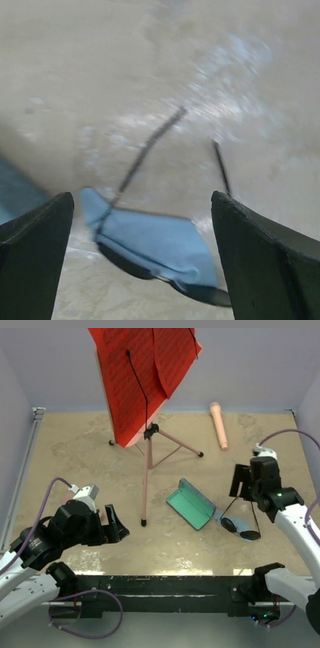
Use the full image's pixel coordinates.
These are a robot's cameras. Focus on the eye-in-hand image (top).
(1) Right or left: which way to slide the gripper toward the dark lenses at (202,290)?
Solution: Right
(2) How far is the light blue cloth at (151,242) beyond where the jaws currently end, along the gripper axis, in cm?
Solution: 6 centimeters
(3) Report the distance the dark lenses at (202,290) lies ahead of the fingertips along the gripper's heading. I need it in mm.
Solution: 19 millimeters
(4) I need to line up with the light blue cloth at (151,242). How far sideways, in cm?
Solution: 1 centimeter right
